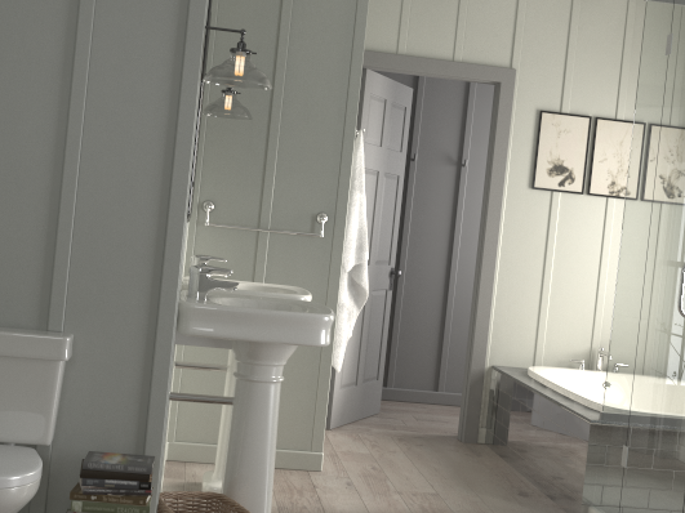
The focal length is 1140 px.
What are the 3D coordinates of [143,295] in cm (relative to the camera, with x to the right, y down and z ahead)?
(-63, 13, 364)

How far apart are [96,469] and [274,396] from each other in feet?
2.64

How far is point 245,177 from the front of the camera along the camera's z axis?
214 inches

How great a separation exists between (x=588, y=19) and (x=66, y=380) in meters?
4.21

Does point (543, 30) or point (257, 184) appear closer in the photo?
point (257, 184)

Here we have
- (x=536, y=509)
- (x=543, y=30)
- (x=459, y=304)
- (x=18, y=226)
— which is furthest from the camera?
(x=459, y=304)

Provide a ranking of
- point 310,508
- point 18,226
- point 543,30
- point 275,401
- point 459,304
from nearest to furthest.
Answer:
1. point 18,226
2. point 275,401
3. point 310,508
4. point 543,30
5. point 459,304

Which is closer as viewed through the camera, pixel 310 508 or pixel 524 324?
pixel 310 508

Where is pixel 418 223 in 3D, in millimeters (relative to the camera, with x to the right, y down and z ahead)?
(530, -229, 7913)

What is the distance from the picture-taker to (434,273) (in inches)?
313

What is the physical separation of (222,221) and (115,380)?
1869mm

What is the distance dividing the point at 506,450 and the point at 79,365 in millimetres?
3207

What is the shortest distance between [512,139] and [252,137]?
1.87 m

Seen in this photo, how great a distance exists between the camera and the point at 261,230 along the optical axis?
5399 mm

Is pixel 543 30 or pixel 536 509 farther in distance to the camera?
pixel 543 30

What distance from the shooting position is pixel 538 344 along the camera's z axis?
264 inches

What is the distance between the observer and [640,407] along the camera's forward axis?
4611mm

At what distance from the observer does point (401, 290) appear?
790cm

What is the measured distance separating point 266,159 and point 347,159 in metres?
0.39

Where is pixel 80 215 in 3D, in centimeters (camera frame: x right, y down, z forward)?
(-83, -13, 361)

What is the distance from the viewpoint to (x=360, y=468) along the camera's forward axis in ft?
18.7

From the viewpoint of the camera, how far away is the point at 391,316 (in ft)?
26.0

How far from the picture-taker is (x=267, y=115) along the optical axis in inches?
214
